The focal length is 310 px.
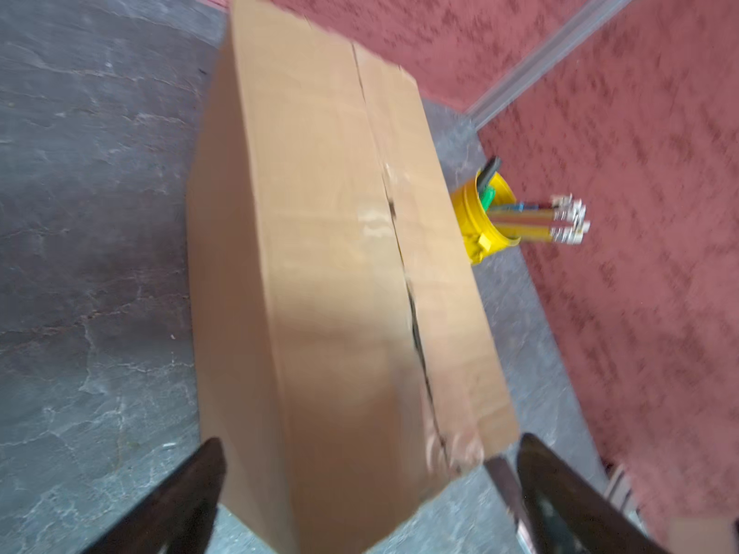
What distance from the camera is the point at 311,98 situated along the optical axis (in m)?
0.15

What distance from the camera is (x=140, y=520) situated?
0.07 metres

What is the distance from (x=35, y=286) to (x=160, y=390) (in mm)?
98

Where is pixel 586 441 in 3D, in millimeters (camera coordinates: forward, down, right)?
(541, 266, 375)

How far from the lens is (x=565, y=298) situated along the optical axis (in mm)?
630

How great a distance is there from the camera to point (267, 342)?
107mm

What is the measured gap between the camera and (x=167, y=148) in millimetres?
276

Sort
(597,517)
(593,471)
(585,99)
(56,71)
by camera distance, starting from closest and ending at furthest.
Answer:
1. (597,517)
2. (56,71)
3. (593,471)
4. (585,99)

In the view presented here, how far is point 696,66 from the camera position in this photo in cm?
46.9

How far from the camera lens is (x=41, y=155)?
0.22 meters

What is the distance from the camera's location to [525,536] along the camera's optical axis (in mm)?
382

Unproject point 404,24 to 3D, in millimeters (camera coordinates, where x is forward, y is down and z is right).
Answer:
(477, -363, 53)

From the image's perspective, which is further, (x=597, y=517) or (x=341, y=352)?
(x=341, y=352)

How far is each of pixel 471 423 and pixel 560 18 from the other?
712mm

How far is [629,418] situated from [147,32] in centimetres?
86.6

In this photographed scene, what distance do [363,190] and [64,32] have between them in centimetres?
30.8

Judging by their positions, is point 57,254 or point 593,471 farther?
point 593,471
